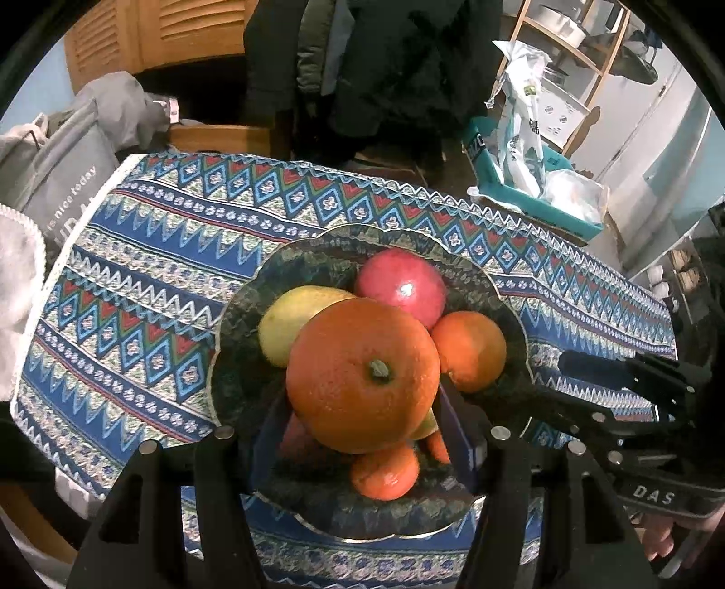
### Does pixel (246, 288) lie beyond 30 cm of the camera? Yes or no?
no

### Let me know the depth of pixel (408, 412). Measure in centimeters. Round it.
Pixel (408, 412) sits about 9 cm away.

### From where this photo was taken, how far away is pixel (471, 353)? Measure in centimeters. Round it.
Roughly 19 cm from the viewpoint.

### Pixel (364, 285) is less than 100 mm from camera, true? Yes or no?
no

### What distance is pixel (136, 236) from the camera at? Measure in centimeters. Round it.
Roughly 23 cm from the viewpoint.

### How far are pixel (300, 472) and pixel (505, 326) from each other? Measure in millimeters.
Somewhere around 203 mm.

